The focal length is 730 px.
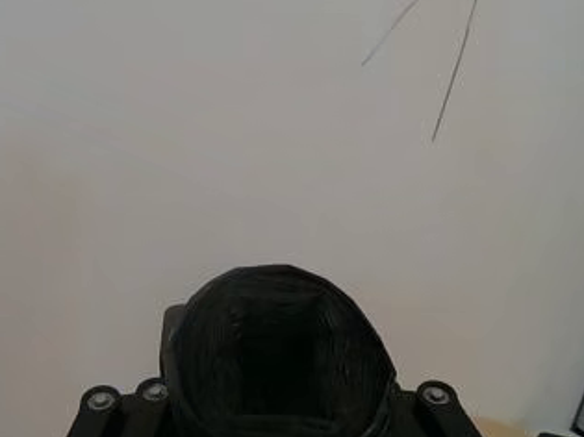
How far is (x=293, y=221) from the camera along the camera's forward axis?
0.324 m

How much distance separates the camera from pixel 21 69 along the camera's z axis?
0.210 metres

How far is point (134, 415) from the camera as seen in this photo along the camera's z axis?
15.3cm

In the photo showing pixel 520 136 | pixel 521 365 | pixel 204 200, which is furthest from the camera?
pixel 521 365

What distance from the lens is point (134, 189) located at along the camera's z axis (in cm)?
25.5

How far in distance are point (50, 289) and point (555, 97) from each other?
0.343 m

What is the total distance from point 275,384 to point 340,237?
0.200 metres

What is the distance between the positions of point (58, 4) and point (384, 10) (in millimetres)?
153

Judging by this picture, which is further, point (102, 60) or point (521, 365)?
point (521, 365)

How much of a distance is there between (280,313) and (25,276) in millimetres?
117

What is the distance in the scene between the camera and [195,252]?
0.942 feet

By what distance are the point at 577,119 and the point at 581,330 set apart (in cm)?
25.0

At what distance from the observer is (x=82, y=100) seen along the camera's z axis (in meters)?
0.228

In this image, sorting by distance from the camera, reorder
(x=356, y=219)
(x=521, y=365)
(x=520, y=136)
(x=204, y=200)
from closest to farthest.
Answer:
(x=204, y=200), (x=356, y=219), (x=520, y=136), (x=521, y=365)

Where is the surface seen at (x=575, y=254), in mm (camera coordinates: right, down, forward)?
(224, 29, 593)

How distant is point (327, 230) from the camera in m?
0.343

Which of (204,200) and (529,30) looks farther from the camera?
(529,30)

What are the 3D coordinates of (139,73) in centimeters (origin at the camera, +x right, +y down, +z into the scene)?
(-5.0, -4.8, 24.0)

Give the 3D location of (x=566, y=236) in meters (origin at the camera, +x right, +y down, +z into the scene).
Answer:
(0.206, 0.014, 0.563)

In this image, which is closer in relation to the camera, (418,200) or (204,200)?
(204,200)

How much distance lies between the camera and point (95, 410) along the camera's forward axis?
0.504 ft

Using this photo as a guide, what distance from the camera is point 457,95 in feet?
1.256
